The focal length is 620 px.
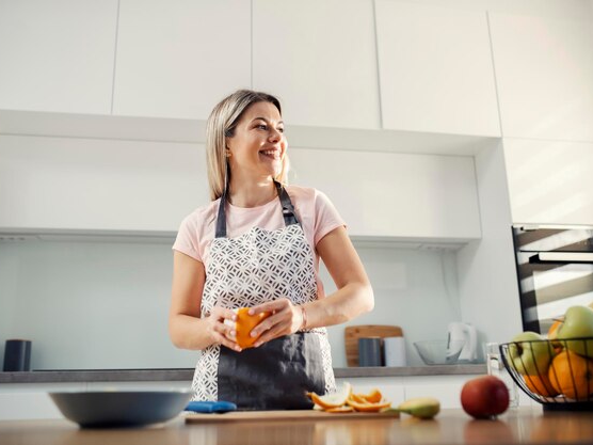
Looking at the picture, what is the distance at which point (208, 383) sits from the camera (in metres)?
1.41

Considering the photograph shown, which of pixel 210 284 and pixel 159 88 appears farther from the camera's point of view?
pixel 159 88

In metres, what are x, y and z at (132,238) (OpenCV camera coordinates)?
(-0.76, 0.07, 2.89)

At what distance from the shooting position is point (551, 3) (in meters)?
3.31

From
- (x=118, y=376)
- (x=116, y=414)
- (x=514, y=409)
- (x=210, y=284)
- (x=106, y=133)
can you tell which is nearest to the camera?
(x=116, y=414)

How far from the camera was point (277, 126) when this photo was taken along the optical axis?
67.8 inches

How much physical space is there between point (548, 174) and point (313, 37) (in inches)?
50.2

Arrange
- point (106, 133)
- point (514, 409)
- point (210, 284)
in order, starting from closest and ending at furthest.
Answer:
point (514, 409)
point (210, 284)
point (106, 133)

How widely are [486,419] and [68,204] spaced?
2.38 metres

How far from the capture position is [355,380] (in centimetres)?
247

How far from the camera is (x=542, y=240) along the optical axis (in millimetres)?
2797

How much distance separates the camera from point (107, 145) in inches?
111

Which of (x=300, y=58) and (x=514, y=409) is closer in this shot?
(x=514, y=409)

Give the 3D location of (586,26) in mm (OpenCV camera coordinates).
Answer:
(1492, -1011, 3199)

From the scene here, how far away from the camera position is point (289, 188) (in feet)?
5.57

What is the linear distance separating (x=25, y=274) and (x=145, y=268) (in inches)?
21.1

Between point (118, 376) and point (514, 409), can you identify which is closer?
point (514, 409)

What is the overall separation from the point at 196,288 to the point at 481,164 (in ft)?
6.48

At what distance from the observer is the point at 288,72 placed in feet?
9.31

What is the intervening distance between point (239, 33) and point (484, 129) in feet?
4.02

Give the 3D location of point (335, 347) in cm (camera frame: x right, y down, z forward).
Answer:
(19, 60, 297)

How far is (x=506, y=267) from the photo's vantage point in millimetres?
2816

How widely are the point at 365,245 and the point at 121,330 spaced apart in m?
1.25
